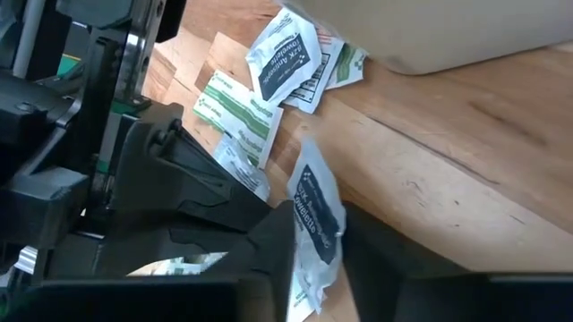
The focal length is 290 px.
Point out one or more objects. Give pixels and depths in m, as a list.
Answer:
- white wipe packet [315,223]: 0.114 m
- worktop [466,161]: 0.096 m

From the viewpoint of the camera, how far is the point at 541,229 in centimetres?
8.2

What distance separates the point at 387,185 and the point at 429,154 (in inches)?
0.76

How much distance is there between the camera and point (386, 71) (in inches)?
4.64

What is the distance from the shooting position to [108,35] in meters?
0.10

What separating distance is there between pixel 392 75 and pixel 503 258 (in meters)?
0.07

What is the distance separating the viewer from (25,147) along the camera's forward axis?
3.51 inches

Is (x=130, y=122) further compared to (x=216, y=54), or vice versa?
(x=216, y=54)

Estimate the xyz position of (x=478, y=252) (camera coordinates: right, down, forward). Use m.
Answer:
(0.059, 0.029, 0.090)

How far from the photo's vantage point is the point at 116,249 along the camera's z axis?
0.12 meters

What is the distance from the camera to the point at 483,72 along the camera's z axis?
0.10m

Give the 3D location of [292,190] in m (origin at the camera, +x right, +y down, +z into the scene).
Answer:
(0.001, 0.014, 0.139)

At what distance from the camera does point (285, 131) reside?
0.489 feet

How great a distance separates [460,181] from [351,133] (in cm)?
4.6

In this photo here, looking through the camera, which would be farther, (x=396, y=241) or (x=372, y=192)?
(x=372, y=192)

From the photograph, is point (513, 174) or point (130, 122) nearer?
point (513, 174)

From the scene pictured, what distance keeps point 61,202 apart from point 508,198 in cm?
13.6

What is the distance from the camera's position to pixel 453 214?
0.10 metres
